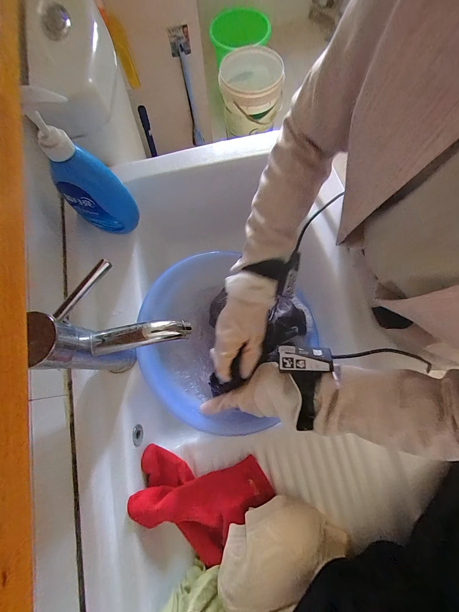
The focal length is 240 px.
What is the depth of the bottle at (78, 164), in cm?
34.7
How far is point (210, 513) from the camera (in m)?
0.334
